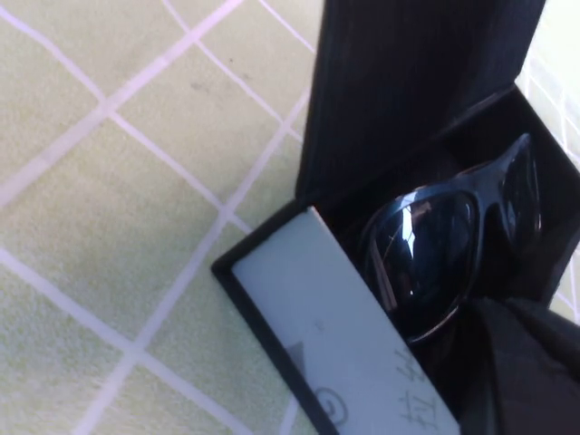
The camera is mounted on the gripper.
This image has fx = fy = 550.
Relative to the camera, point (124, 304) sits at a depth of 115mm.
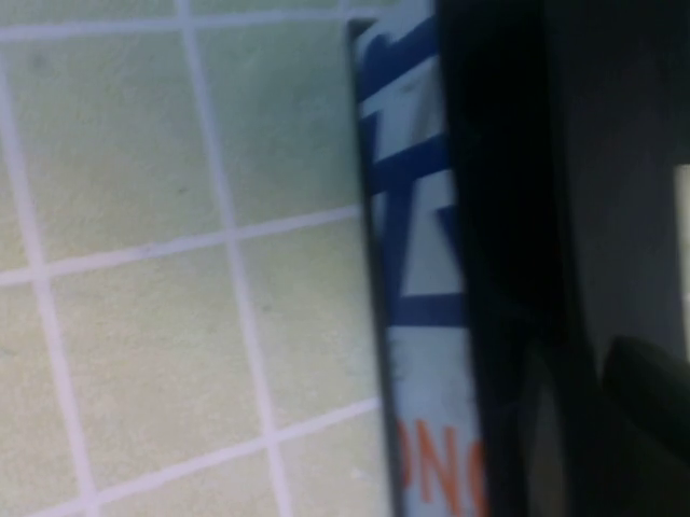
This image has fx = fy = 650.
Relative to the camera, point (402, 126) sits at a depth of 147mm.
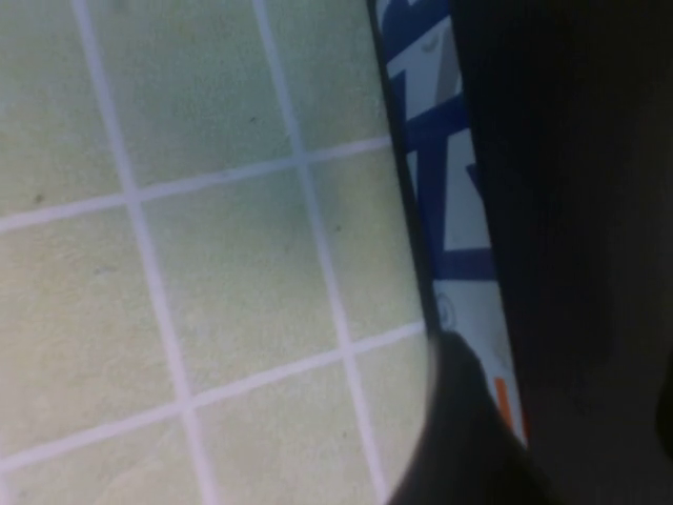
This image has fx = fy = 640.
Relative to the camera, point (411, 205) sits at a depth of 163mm.
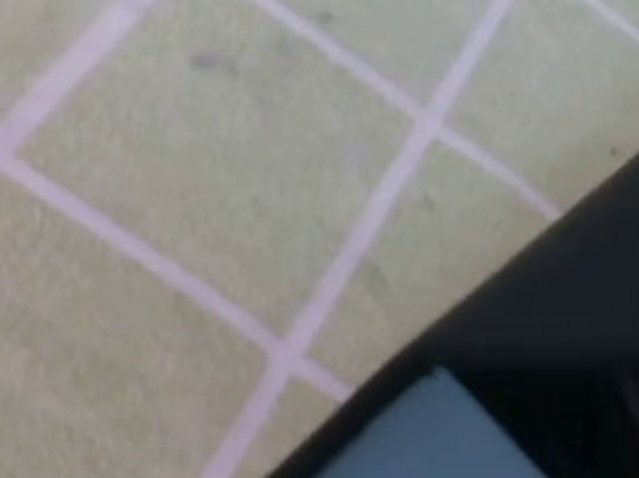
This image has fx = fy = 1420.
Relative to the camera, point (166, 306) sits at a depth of 159mm.
